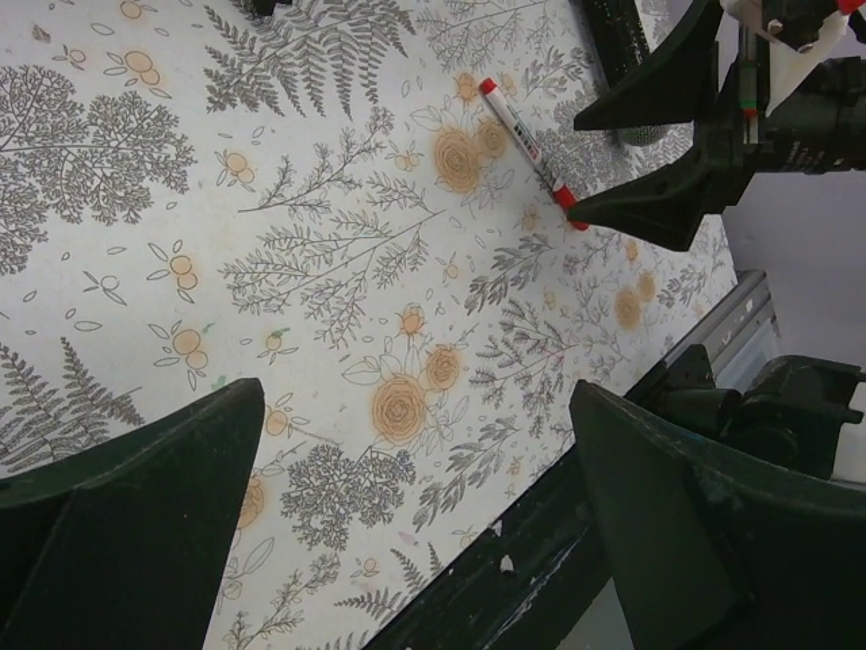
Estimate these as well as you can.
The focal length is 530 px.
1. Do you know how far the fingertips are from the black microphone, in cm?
around 42.5 centimetres
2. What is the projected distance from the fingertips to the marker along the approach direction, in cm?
around 28.1 centimetres
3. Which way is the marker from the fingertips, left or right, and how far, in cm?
7.5 centimetres right
